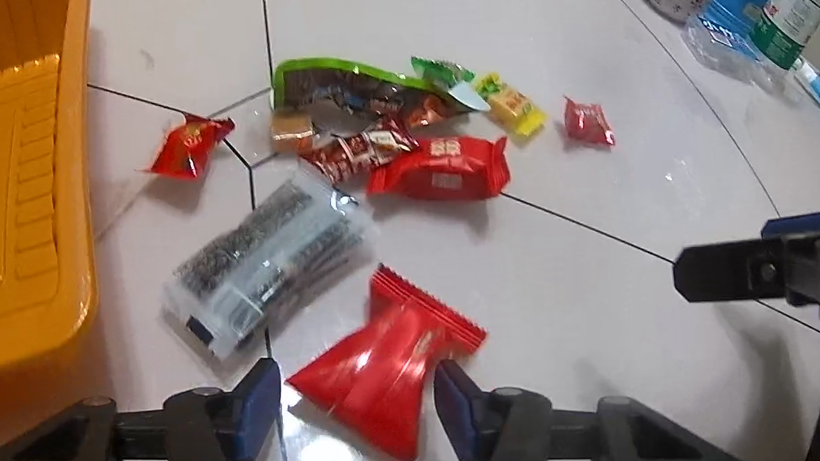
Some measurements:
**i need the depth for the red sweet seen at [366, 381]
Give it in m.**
Roughly 0.157 metres.

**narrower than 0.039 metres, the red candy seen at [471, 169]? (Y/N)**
Y.

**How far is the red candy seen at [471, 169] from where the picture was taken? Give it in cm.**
Roughly 21.9 centimetres.

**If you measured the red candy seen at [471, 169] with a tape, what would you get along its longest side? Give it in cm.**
Roughly 6.1 centimetres.

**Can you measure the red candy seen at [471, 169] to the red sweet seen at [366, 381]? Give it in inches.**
Roughly 4.3 inches.

